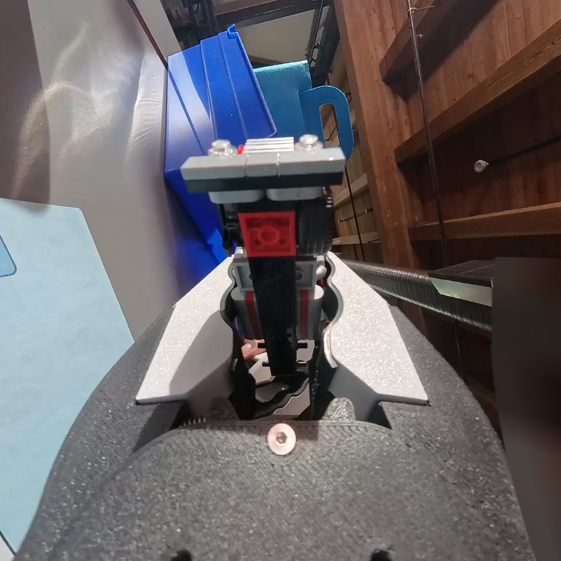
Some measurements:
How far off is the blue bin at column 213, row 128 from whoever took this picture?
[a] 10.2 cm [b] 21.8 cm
b

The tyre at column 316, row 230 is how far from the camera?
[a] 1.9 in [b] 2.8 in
b

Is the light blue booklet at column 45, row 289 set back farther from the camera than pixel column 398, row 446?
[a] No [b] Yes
b

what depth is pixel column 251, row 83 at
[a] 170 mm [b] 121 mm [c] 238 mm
c

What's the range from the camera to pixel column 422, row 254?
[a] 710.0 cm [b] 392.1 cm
b

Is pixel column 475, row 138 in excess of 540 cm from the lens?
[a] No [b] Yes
a

